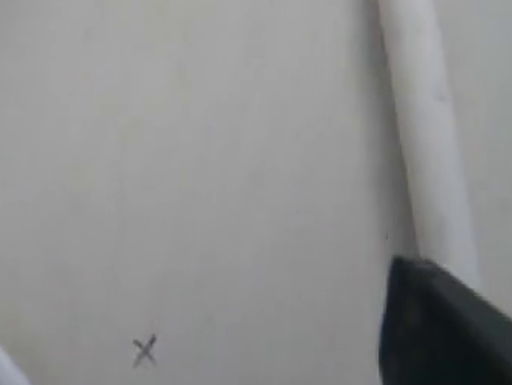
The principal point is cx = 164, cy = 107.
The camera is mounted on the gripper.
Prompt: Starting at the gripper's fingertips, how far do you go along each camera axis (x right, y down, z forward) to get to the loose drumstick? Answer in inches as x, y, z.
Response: (2.8, -1.4, 3.6)

